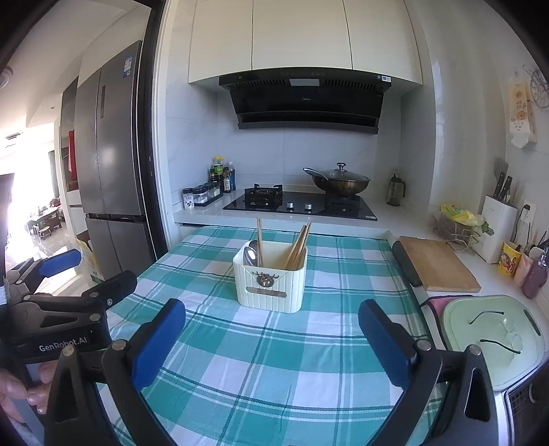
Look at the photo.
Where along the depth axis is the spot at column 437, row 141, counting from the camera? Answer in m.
0.651 meters from the camera.
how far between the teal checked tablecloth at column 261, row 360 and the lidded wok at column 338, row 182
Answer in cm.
Around 83.7 centimeters, point to point.
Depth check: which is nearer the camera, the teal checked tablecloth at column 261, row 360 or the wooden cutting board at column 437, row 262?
The teal checked tablecloth is closest.
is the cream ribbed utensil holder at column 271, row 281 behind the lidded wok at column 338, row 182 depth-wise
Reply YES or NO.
NO
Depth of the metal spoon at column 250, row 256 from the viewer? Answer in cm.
Looks like 53.8 centimeters.
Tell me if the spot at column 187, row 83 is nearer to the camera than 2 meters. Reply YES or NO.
YES
